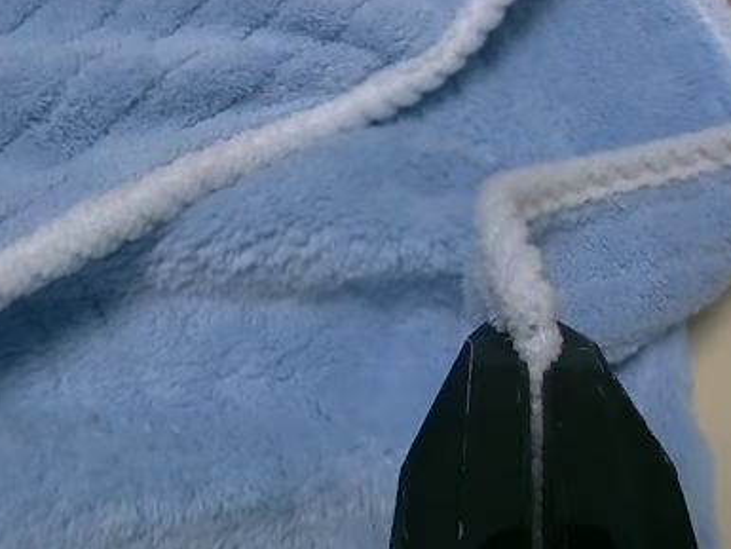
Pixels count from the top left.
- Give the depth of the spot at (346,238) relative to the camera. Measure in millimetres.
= 143
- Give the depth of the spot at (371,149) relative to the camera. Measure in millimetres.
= 156
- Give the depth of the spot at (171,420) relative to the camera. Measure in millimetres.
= 138
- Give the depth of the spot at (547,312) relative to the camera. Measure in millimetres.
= 113
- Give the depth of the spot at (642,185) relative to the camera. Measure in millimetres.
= 143
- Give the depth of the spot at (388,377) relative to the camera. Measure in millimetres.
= 142
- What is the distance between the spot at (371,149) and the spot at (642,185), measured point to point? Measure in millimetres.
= 56
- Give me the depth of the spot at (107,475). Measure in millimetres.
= 130
